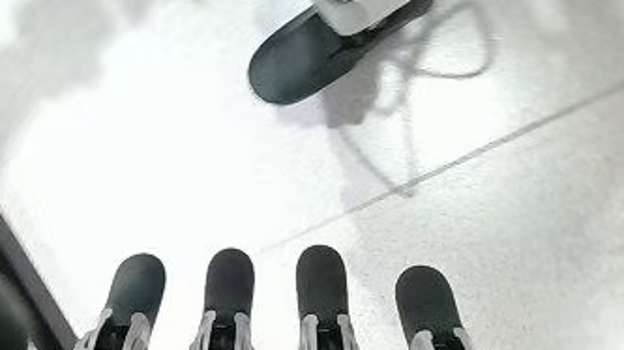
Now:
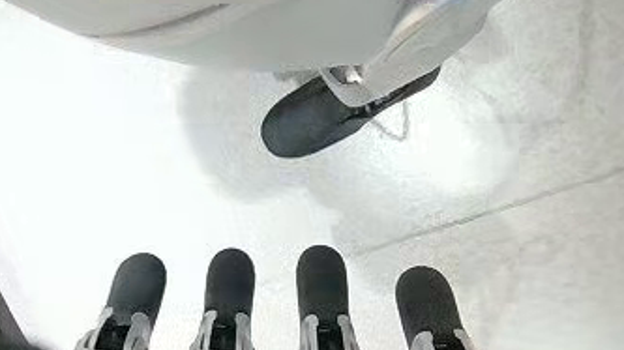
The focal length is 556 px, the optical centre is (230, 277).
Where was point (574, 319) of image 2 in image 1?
out of view
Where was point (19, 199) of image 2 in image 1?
[50, 151]
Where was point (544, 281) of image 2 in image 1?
out of view
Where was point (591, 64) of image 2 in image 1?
out of view
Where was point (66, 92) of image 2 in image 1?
[90, 22]
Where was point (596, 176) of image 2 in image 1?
out of view
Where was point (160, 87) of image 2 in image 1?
out of view
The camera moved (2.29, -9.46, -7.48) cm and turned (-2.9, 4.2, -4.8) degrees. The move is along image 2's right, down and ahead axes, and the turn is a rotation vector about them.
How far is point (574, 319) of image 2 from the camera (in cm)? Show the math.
Match in image 1: out of view, so can't triangulate
Depth ≈ 56.1 cm
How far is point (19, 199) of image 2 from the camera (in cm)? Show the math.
Match in image 1: (50, 151)
Lens distortion: small
Without the rotation = (50, 151) rotated by (2.9, -4.2, 4.8) degrees = (14, 100)
Shift in y = 100 - 199 = -99 px
Pixels from centre = 100 - 277 = -177 px
Depth = (focal length · move down - pixels from centre · move ahead) / shift = (556 · (-9.46) - (-177) · (-7.48)) / (-99) = (-5259.76 - 1323.96) / (-99) = -6583.72 / (-99) = 66.5 cm
